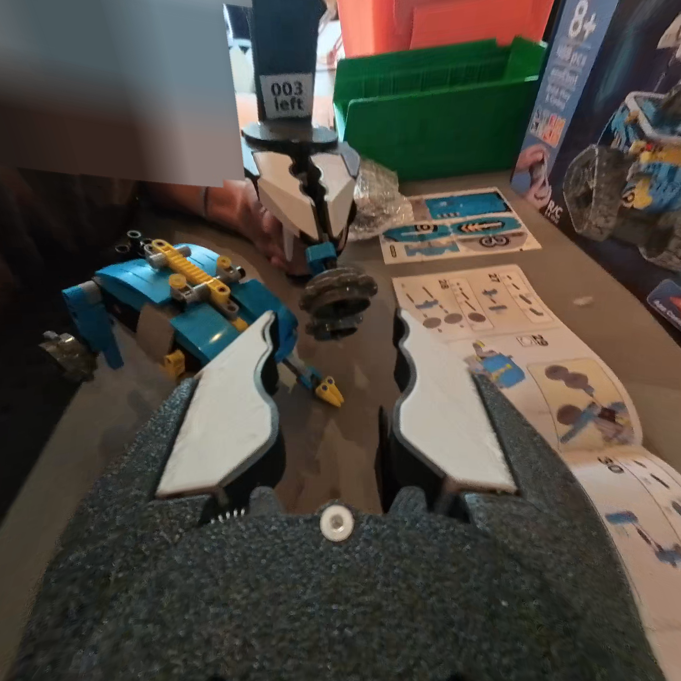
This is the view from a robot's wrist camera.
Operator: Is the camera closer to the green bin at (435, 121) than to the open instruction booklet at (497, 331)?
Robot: no
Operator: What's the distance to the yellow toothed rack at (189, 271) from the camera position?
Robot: 6.5 in
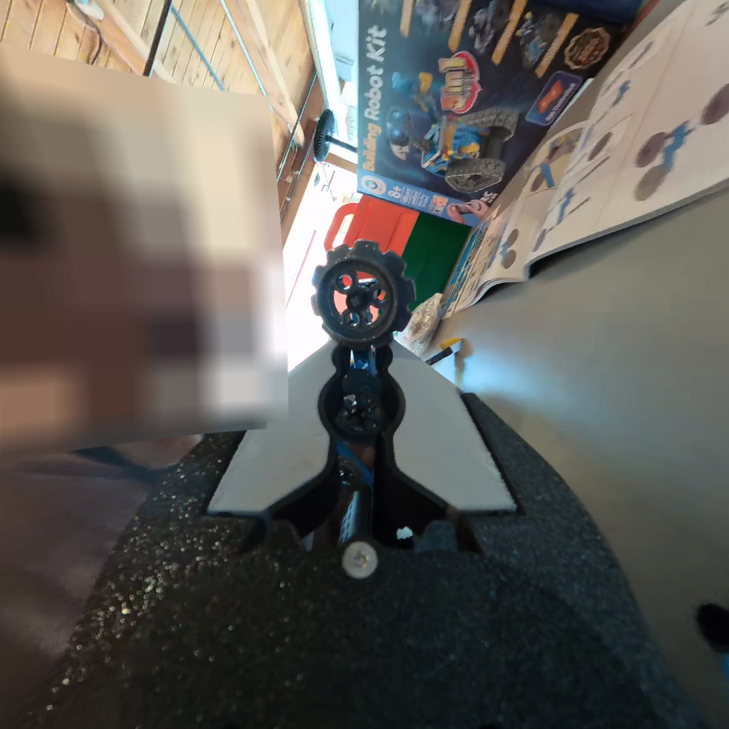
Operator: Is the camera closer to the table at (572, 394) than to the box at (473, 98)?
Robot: yes
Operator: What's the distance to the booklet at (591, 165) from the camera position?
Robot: 6.8 in
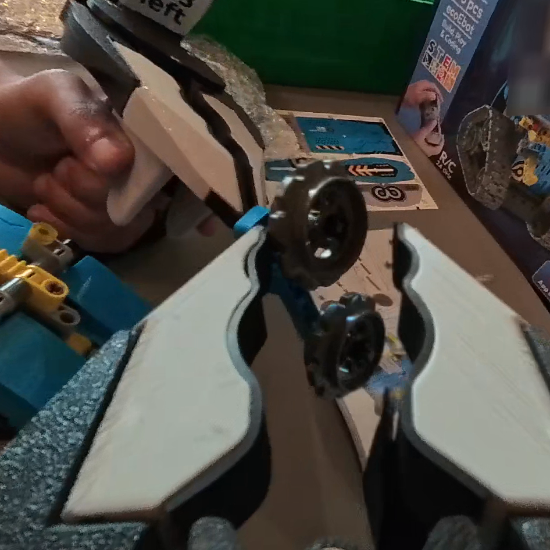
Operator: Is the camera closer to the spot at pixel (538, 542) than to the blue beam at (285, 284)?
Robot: yes
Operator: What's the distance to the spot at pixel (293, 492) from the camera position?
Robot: 9.1 in
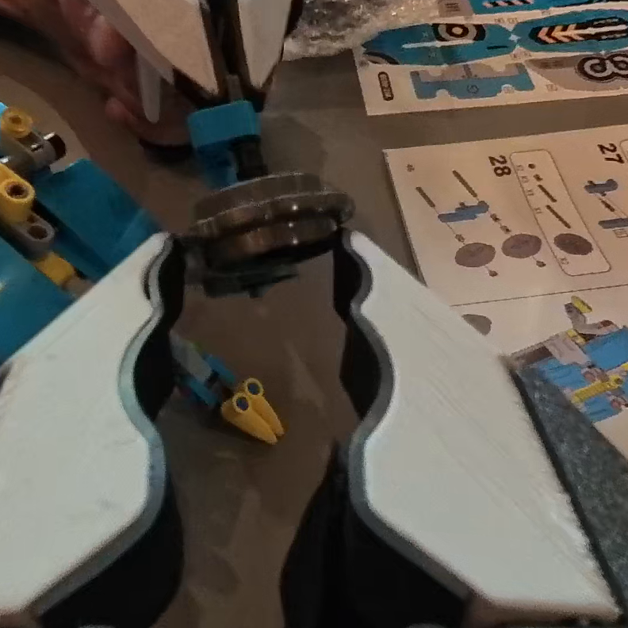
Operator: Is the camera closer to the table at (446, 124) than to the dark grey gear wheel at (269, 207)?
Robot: no
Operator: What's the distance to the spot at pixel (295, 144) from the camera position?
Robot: 11.7 in
